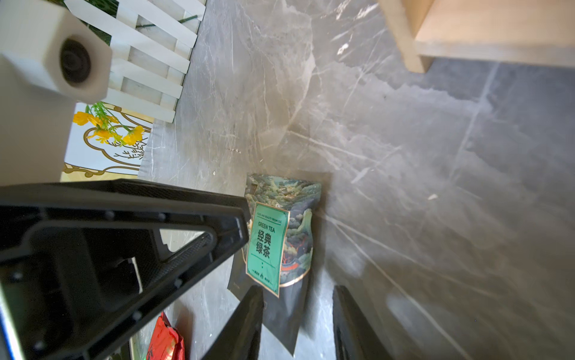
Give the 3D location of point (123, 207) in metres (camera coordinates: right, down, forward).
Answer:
(-0.067, 0.010, 0.080)

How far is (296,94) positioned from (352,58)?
0.045 meters

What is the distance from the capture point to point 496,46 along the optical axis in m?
0.064

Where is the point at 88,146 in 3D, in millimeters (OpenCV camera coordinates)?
(-387, -61, 380)

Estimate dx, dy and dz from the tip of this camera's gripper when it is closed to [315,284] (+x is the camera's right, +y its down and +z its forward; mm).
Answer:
(12, 6, 24)

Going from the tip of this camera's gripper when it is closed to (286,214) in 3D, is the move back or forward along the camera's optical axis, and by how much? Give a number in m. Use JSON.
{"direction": "forward", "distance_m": 0.022}

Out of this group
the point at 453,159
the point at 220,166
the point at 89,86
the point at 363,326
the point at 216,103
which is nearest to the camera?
the point at 363,326

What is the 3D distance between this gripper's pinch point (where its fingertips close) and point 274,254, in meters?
0.030

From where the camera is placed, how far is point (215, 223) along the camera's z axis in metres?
0.098

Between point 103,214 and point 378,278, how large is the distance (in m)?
0.121

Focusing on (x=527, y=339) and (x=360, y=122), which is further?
(x=360, y=122)

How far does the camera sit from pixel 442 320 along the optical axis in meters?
0.081

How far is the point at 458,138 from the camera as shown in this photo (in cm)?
8.6

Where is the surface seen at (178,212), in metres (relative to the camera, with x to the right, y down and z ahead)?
(-0.051, 0.013, 0.090)

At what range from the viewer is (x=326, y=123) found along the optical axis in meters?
0.131

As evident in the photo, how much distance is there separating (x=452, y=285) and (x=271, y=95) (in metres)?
0.162

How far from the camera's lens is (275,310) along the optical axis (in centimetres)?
7.7

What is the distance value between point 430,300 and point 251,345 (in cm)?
7.4

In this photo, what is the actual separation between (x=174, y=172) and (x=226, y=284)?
189 millimetres

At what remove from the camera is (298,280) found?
0.114 metres

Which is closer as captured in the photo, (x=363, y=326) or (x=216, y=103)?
(x=363, y=326)

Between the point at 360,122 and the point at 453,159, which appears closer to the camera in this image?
the point at 453,159

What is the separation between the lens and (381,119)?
0.108m

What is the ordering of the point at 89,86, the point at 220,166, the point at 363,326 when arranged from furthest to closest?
1. the point at 220,166
2. the point at 89,86
3. the point at 363,326

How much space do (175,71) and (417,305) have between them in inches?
14.53

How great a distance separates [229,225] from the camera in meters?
0.099

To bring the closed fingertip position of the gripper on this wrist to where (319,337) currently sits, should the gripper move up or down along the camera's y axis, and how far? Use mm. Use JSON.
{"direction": "down", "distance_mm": 31}
